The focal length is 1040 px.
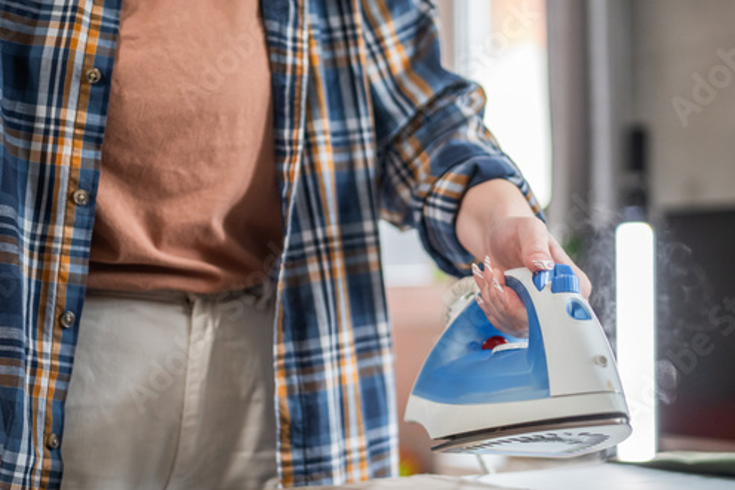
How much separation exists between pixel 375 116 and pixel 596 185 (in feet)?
8.12

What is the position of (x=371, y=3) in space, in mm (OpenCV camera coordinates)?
(4, -256, 1128)

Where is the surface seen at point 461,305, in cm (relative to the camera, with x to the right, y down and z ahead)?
(9, 6, 100)

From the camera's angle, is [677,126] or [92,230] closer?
[92,230]

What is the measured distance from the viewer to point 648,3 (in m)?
3.53

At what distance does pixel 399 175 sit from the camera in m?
1.14

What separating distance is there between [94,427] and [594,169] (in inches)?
109

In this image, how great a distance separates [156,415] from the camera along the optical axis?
0.96 m

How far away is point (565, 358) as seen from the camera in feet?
2.78

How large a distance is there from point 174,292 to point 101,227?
0.09 metres

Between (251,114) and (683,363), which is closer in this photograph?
(251,114)

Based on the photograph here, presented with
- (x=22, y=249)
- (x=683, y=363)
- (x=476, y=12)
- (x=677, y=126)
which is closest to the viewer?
(x=22, y=249)

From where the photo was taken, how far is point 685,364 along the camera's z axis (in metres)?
2.86

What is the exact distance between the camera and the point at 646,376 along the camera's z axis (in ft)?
8.94

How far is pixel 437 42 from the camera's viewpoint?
1156mm

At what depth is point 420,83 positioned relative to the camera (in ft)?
3.67

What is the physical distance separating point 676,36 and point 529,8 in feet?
2.97

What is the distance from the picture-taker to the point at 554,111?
3.58 m

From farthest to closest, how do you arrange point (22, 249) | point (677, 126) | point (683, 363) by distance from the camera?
point (677, 126) → point (683, 363) → point (22, 249)

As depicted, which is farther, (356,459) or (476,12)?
(476,12)

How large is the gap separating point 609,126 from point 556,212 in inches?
13.0

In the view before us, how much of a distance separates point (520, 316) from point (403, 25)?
0.38m

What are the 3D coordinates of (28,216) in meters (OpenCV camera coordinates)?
(-0.30, -0.02, 0.91)
